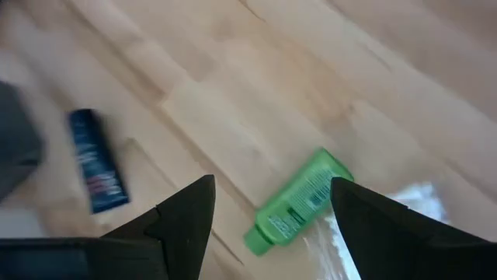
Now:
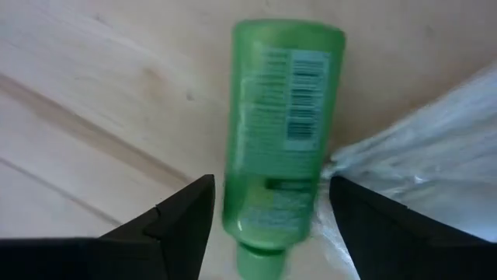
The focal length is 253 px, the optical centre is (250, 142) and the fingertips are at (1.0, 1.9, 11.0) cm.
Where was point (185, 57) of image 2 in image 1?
[276, 149]
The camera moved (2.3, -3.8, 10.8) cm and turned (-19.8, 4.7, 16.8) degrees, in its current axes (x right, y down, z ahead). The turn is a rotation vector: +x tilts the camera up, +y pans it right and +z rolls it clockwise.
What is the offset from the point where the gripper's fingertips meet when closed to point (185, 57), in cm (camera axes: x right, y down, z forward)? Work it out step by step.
In image 1: (276, 149)
Lens distortion: small
With the camera's turn undone = (276, 149) rotated by (19.8, -4.7, -16.8) degrees = (244, 55)
Parallax in x = 244 - 185 = 59 px
Pixels from centre = 244 - 250 = -6 px
Depth = (focal length × move right - pixels from centre × move ahead) / parallax = (253 × 2.3 - (-6) × 10.8) / 59 = (581.9 - (-64.8)) / 59 = 646.7 / 59 = 11.0 cm
Right of the camera = (x - centre x) × depth / focal length = (185 - 250) × 11.0 / 253 = -2.8 cm
Down from the camera = (y - centre y) × depth / focal length = (57 - 142) × 11.0 / 253 = -3.7 cm
Offset = (right, down, depth) - fingertips = (-2.8, -3.7, 11.0) - (1.0, 1.9, 11.0) = (-3.8, -5.6, 0.0) cm
Would the fingertips close on that exact spot? no
